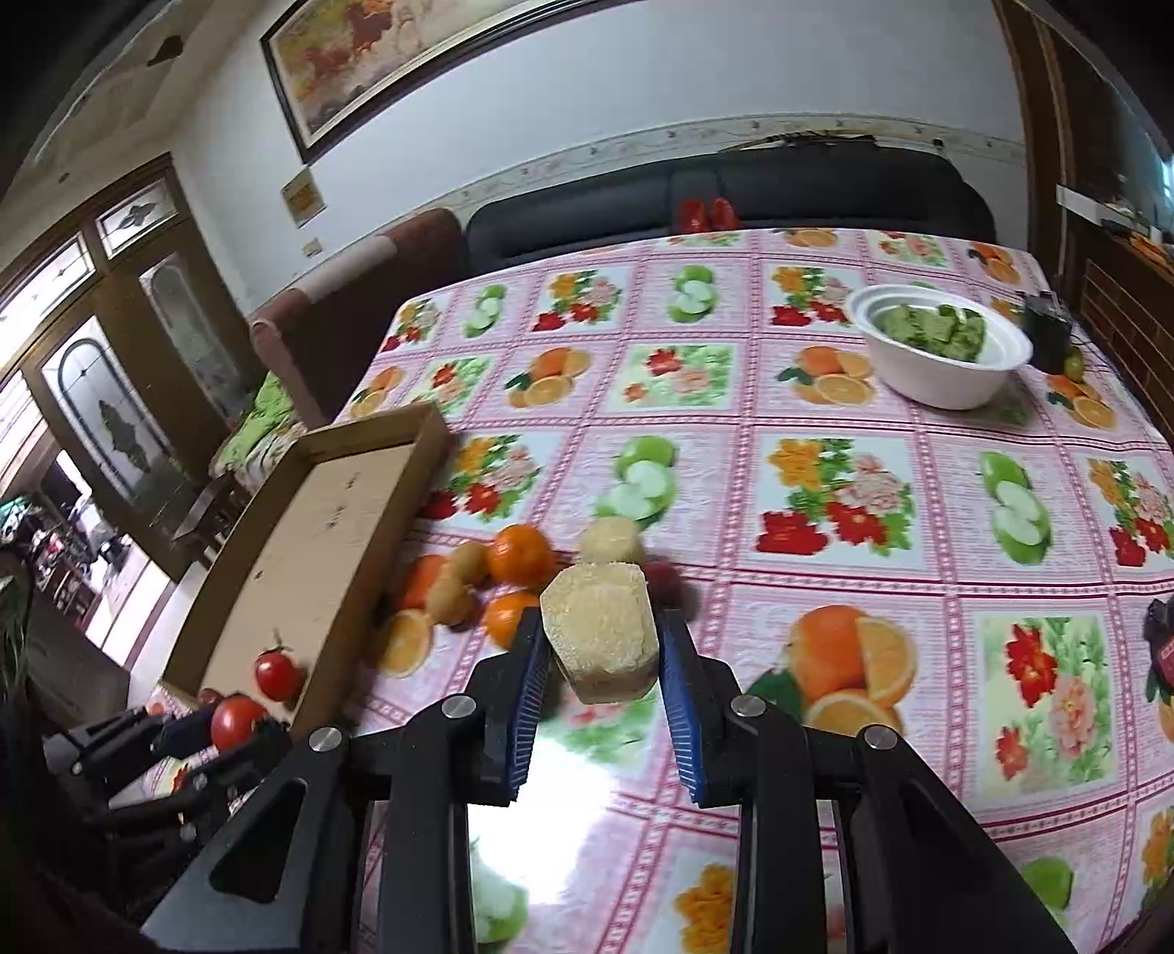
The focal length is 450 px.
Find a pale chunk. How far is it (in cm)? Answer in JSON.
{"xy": [596, 610], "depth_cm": 11.1}
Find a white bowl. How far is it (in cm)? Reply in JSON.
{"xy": [939, 382], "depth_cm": 22.5}
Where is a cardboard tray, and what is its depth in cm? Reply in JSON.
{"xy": [307, 561], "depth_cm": 31.9}
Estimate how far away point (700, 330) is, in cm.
38.8
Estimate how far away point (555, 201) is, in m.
1.308
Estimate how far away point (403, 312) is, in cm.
56.3
